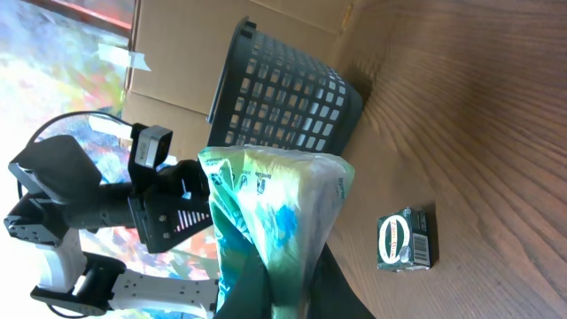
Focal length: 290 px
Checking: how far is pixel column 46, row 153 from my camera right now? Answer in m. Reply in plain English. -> The depth of pixel column 46, row 153 is 0.313 m.
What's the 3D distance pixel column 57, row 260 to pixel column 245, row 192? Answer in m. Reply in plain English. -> Pixel column 57, row 260 and pixel column 245, row 192 are 0.497 m apart.
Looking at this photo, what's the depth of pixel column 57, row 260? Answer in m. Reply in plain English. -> Looking through the camera, pixel column 57, row 260 is about 0.430 m away.
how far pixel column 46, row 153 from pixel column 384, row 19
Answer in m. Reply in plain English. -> Taking depth into account, pixel column 46, row 153 and pixel column 384, row 19 are 0.625 m apart.
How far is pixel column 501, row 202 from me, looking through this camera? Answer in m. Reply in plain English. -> Seen from the camera, pixel column 501, row 202 lies at a depth of 0.245 m.
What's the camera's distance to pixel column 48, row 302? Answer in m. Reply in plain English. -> The camera is separated from pixel column 48, row 302 by 0.498 m.
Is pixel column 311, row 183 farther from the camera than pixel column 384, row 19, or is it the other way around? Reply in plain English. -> Between pixel column 311, row 183 and pixel column 384, row 19, the more distant from the lens is pixel column 384, row 19.
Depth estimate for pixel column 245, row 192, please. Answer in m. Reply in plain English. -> The distance from the camera to pixel column 245, row 192 is 0.085 m.
